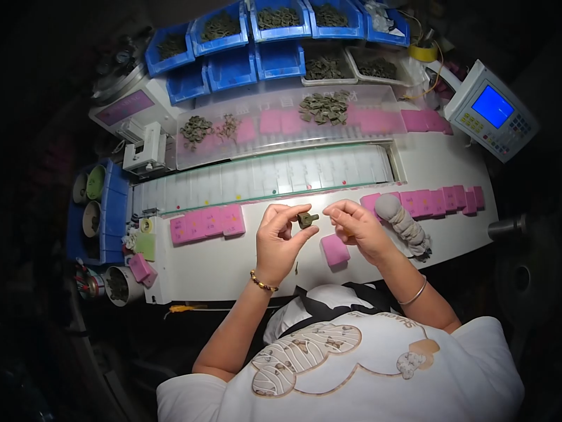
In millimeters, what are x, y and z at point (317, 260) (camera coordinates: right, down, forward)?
(93, 127, 540)

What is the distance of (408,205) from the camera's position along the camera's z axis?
0.51 metres

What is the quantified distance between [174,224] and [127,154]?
0.28 meters

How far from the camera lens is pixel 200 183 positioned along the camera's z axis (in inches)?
23.36

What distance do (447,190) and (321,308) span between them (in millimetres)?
525

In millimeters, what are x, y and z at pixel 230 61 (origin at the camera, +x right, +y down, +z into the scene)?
(-167, -483, 561)

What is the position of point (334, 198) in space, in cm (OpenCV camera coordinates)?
(14.2, -3.4, 56.1)

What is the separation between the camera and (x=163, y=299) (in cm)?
51.8

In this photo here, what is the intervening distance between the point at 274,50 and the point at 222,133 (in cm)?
31.8

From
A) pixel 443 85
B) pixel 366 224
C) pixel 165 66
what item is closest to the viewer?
pixel 366 224

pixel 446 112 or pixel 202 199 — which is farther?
pixel 202 199

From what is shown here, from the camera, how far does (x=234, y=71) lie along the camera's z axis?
552 millimetres

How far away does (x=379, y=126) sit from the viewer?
1.776 ft

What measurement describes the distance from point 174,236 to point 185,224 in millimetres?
52

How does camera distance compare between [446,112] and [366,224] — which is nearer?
[366,224]

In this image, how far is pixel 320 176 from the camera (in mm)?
568

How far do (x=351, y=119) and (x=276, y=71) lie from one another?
10.26 inches

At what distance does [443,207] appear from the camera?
0.50m

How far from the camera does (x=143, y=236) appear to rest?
1.770 ft

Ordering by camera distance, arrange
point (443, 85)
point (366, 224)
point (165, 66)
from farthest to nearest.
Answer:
1. point (443, 85)
2. point (165, 66)
3. point (366, 224)

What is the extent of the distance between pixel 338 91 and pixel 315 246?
16.53 inches

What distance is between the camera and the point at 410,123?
585 mm
